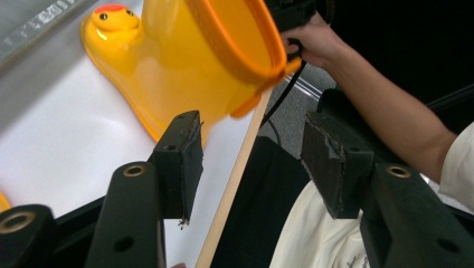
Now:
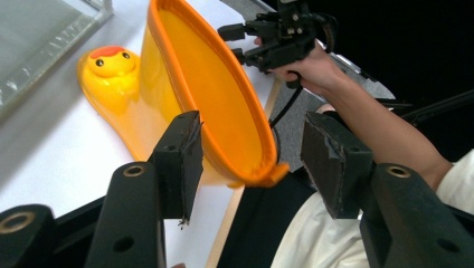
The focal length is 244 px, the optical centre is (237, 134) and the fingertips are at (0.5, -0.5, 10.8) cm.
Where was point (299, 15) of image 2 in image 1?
out of view
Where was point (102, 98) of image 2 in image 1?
[105, 53]
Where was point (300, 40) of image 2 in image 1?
[301, 3]
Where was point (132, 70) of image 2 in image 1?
[136, 28]
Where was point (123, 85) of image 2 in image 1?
[127, 40]
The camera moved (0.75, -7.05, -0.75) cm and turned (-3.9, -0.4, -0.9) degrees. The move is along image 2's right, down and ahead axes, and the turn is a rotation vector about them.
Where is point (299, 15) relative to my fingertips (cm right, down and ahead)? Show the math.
Same point in image 1: out of view, so can't triangulate
Depth ≈ 30.4 cm
Right of the camera ≈ 7.8 cm
Down from the camera ≈ -15.0 cm
From the fingertips = (right, down, depth) - fingertips = (7.8, -15.0, 30.4) - (0.5, -0.5, 10.8) = (7.3, -14.5, 19.6) cm
Would closing now pinch that exact spot? no
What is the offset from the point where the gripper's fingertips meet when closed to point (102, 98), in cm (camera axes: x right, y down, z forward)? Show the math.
Same point in image 1: (105, 53)
Lens distortion: small
Corrected for the turn = (105, 53) rotated by (3.9, 0.4, 0.9) degrees = (105, 32)
Disparity in y = 32 - 98 = -66 px
Pixels from centre = 32 - 134 = -102 px
Depth = (focal length × move down - pixels from centre × move ahead) / disparity = (244 × (-7.05) - (-102) × (-0.75)) / (-66) = (-1720.2 - 76.5) / (-66) = -1796.7 / (-66) = 27.2 cm
Right of the camera ≈ -15.2 cm
Down from the camera ≈ -4.0 cm
From the fingertips = (right, down, depth) - fingertips = (-15.2, -4.0, 27.2) - (0.5, -0.5, 10.8) = (-15.7, -3.5, 16.4) cm
Would closing now pinch that exact spot? no
